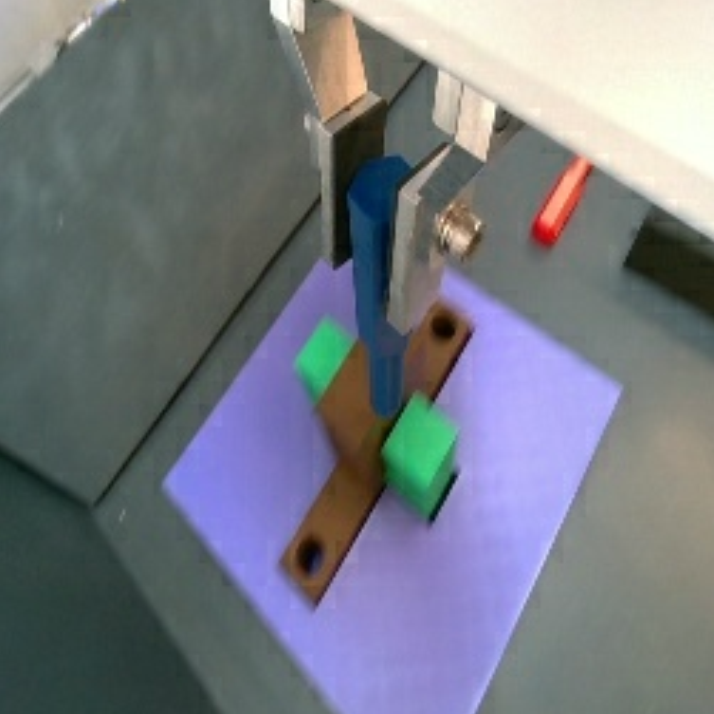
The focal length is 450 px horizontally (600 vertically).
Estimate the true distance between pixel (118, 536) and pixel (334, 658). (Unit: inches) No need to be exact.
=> 8
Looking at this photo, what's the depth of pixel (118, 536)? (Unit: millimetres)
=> 367
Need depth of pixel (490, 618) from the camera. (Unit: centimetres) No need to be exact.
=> 26
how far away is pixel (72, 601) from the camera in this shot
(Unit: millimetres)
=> 294
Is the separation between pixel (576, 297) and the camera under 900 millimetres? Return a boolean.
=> True
